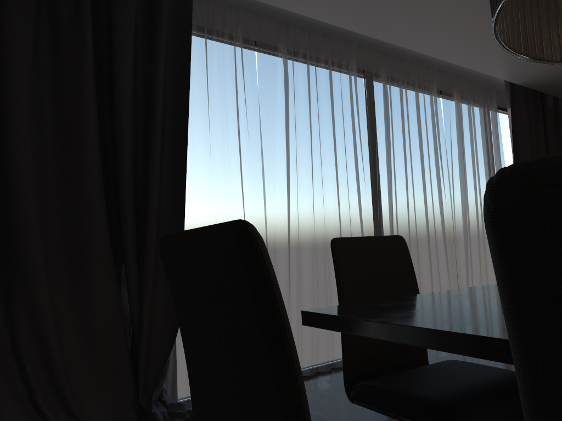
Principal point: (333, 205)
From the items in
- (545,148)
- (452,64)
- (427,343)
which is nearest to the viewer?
(427,343)

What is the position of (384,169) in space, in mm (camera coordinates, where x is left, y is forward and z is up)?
(-445, 4262, 319)

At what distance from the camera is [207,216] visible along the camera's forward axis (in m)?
3.11

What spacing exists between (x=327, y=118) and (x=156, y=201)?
1643 millimetres

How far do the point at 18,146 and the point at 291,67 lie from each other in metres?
1.99

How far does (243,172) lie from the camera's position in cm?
338

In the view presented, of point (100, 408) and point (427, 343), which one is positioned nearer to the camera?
point (427, 343)

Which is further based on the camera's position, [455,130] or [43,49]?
[455,130]

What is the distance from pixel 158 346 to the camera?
2.74 m

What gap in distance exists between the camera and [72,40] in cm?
255

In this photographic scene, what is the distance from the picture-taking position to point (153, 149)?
2.75 metres

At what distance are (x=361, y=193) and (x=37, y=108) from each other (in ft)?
7.90

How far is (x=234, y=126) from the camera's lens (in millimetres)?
3315

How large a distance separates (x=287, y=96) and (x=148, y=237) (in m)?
1.51

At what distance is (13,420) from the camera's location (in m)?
2.15

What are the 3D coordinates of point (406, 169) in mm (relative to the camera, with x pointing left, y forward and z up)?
(-660, 4404, 329)

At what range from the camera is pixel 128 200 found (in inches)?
105

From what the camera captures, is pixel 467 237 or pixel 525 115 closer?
pixel 467 237

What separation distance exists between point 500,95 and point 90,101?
183 inches

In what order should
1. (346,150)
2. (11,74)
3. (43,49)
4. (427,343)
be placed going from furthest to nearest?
(346,150) → (43,49) → (11,74) → (427,343)

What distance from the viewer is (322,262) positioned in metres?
3.71

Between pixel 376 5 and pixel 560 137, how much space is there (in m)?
3.59

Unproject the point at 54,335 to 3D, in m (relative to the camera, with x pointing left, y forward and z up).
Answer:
(1.35, 2.34, -0.63)
